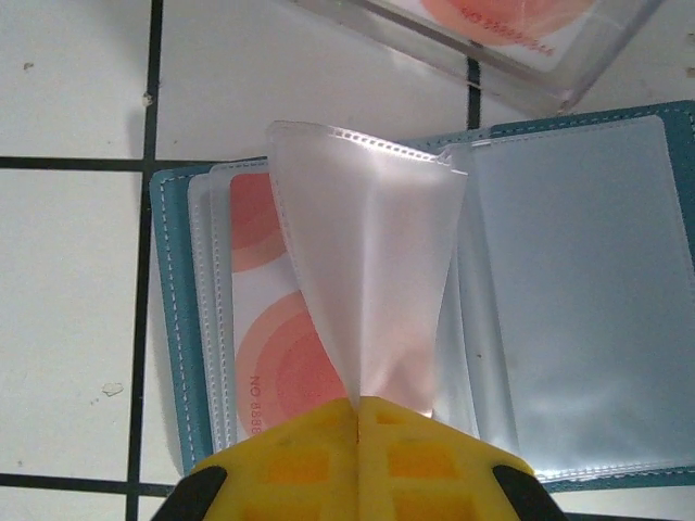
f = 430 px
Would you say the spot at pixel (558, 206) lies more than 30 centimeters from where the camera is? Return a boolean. False
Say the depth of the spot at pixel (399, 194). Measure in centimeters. ~12.4 centimeters.
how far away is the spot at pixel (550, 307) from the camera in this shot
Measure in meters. ~0.125 meters.
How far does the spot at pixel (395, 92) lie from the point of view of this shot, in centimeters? ~13.0 centimeters.
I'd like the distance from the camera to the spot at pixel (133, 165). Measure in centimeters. ~13.4 centimeters.
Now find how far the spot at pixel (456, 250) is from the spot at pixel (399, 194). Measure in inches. ~0.9 inches.
